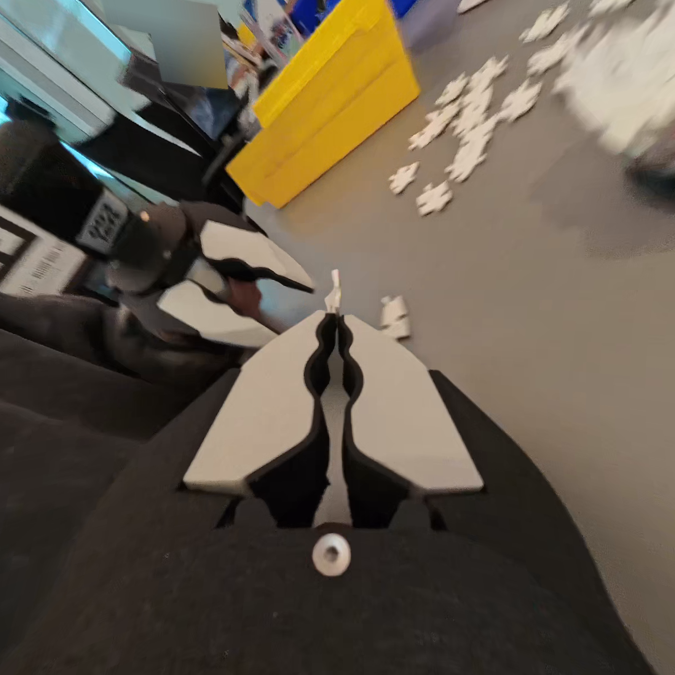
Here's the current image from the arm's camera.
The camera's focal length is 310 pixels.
how far away is the point at (556, 60) from the camera in this shot
(in feet) Answer in JSON.

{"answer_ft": 0.9}

Answer this for the image: the point at (87, 46) closer to the camera than the bin located at (326, 99)? Answer in JSON.

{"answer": false}

distance camera the point at (30, 130)
(in feet) Answer in JSON.

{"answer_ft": 0.5}

What distance is the point at (104, 36) from the camera at (feet)? Answer in JSON.

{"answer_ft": 12.1}

Depth reading at the point at (66, 70) (feet)? Answer in JSON.

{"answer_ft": 12.3}

Guess how far the point at (111, 177) is from the lens. (in feet) Answer in JSON.

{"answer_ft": 10.9}

If you stretched a string from the bin located at (326, 99) straight to the point at (87, 46), how long would it be (feet)? Answer in JSON.

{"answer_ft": 17.9}

